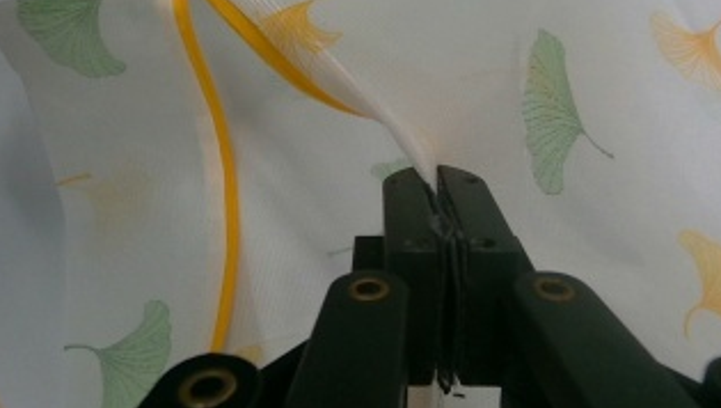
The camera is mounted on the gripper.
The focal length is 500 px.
Query: Figure out whether the point at <186, 292> or the point at <603, 328> is nearer the camera.
Result: The point at <603, 328>.
Query: How far off is the point at <571, 72> from whoever took this picture?
Result: Approximately 24.2 cm.
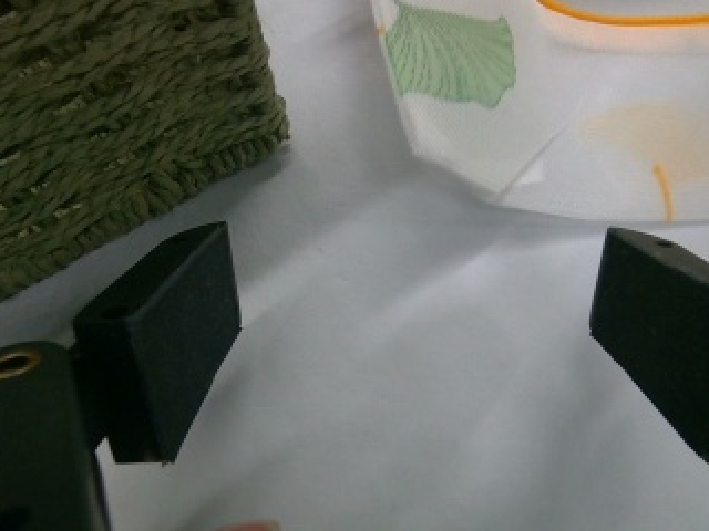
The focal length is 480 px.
Query: Figure out whether the point at <114, 255> or the point at <572, 456> is nearer the camera.
Result: The point at <572, 456>.
Query: How far off is the point at <459, 277> from whoever took this picture?
Result: Approximately 12.8 cm.
